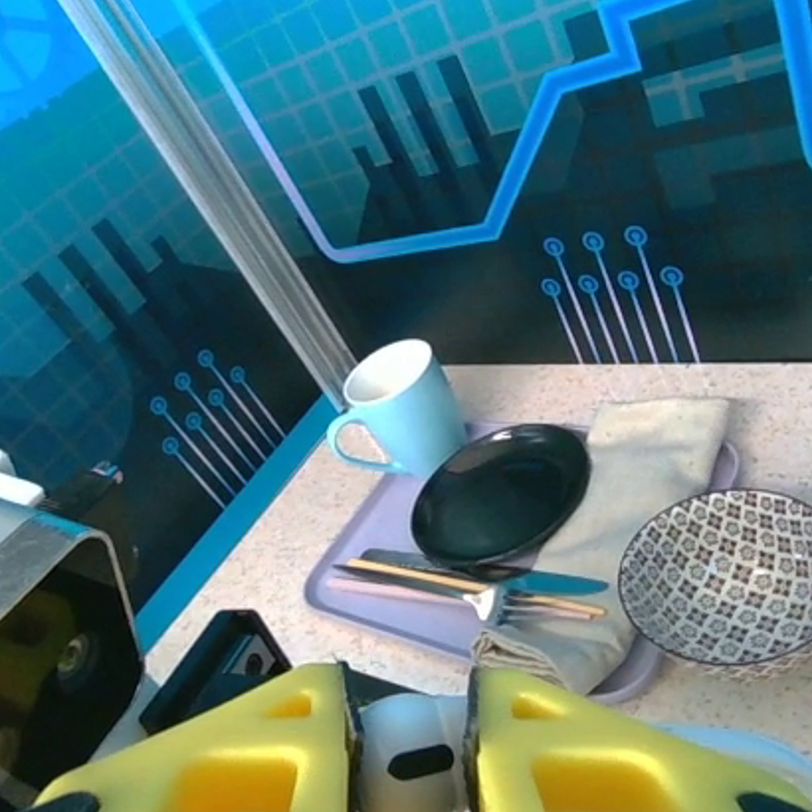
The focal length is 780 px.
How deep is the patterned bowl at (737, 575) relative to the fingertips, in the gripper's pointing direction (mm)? around 304 millimeters
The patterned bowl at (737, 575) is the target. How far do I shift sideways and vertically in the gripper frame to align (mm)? right 196 millimeters, down 211 millimeters
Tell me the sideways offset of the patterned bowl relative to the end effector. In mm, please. right 196 millimeters
